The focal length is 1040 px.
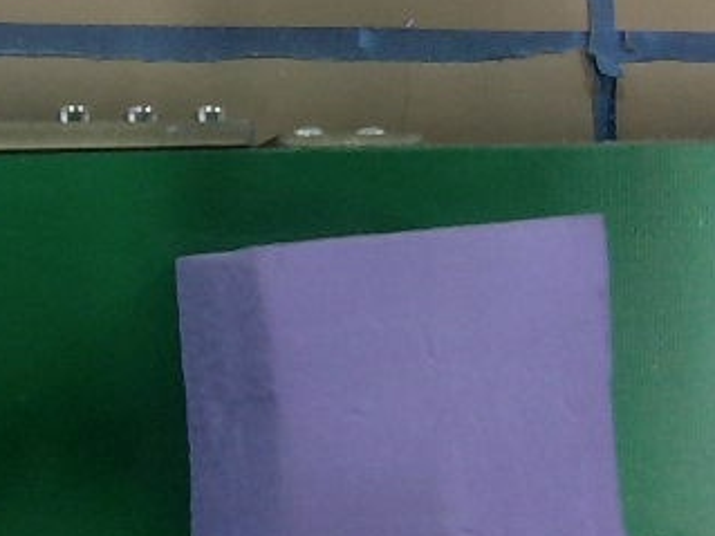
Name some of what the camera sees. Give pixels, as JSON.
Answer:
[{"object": "purple block", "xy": [404, 436]}]

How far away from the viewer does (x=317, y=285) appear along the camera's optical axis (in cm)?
16.0

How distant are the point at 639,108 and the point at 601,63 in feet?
0.061

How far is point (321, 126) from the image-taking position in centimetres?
28.9

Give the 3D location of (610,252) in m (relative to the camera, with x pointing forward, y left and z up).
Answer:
(0.239, -0.056, 0.004)

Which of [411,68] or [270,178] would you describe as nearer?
[270,178]

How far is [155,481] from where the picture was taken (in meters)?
0.203

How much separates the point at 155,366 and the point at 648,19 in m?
0.203

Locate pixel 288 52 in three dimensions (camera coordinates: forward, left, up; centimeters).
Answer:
(28.7, 1.9, 6.0)

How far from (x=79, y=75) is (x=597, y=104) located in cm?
15.5

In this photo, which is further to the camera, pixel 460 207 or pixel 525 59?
pixel 525 59

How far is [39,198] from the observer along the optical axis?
0.644 ft

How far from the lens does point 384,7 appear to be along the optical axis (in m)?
0.296

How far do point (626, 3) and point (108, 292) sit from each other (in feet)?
0.655

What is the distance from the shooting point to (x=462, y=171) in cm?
22.8

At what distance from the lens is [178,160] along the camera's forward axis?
0.206 m

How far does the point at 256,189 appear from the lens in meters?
0.212

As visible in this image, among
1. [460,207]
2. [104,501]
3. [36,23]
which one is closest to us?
[104,501]
